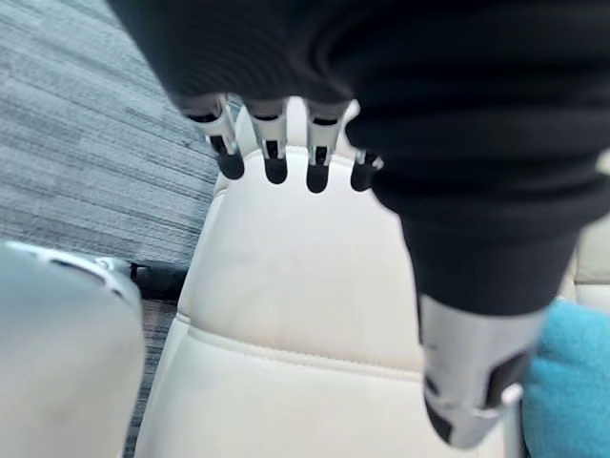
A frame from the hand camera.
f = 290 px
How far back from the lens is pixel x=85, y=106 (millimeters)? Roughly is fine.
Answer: 524 mm
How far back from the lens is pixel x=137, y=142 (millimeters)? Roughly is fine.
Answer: 551 mm
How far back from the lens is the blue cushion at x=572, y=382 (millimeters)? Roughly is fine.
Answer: 288 mm
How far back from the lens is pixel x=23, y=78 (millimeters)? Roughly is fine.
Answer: 489 mm
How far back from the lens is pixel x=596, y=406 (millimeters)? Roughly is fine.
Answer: 272 mm
